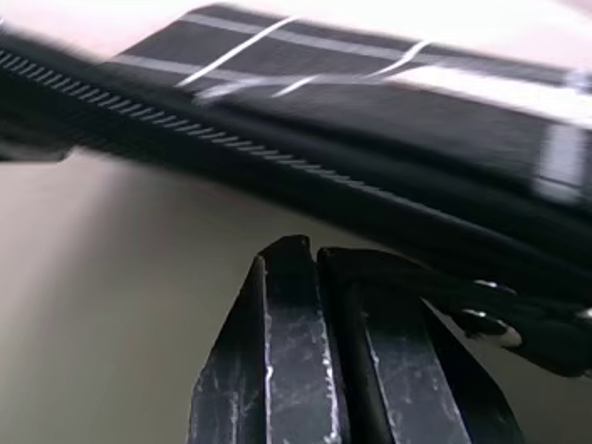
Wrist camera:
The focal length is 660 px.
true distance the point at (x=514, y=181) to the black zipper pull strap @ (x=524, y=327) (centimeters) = 1.7
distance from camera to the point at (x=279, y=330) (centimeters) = 7.0
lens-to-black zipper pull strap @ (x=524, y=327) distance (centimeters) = 7.6
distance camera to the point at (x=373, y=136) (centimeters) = 7.5
